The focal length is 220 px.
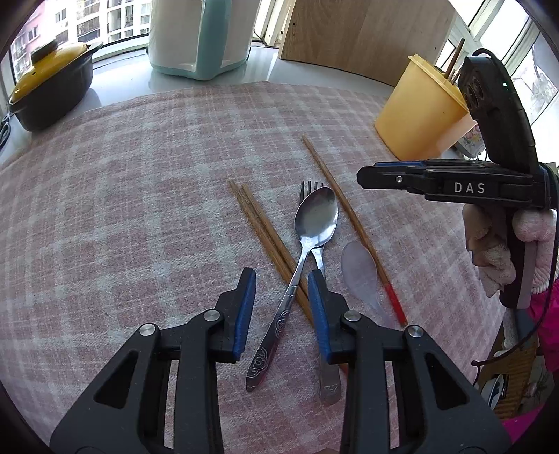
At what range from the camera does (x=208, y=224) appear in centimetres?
15.5

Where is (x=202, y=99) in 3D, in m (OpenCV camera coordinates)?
(-0.095, -0.147, 0.220)

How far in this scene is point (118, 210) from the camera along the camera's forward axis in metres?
0.137

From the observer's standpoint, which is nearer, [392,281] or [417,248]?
[392,281]

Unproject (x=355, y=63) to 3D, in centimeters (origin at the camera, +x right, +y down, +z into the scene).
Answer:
(18.1, -38.3, 39.6)

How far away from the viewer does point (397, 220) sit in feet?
0.701

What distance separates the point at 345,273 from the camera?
0.550 ft

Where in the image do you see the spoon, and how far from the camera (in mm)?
(316,218), 175 mm

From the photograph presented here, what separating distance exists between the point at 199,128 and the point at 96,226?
13.7 cm

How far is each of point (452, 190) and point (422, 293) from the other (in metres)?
0.138

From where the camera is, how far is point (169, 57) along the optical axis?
201 mm

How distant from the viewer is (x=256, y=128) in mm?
217

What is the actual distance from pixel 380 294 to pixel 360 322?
0.117m

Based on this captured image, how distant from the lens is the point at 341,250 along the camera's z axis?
177 mm

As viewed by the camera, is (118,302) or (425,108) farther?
(425,108)

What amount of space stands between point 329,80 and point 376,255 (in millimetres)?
349

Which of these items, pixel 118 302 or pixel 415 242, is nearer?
pixel 118 302

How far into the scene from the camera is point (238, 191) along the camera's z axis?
175mm
